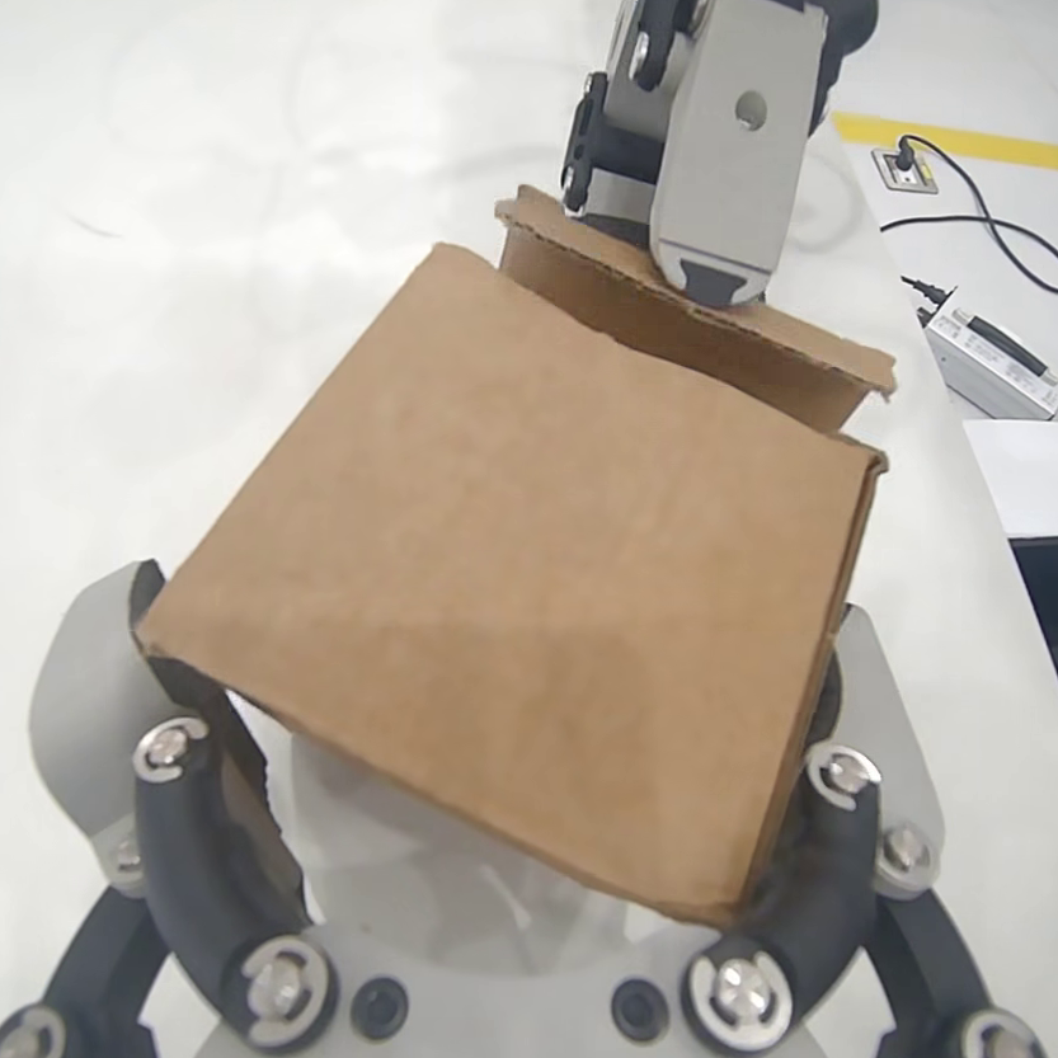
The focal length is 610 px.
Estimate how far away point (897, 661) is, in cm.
17.4
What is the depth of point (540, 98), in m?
0.256
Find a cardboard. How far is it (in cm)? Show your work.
Location: (535, 568)
Endpoints: (313, 399), (824, 666)
Span in the image = sqrt((824 - 313)^2 + (666 - 399)^2) = 577 px
True span ≈ 8.4 cm
Depth = focal length * true span / span in the image = 610 * 8.4 / 577 = 8.9 cm
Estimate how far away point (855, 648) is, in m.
0.099
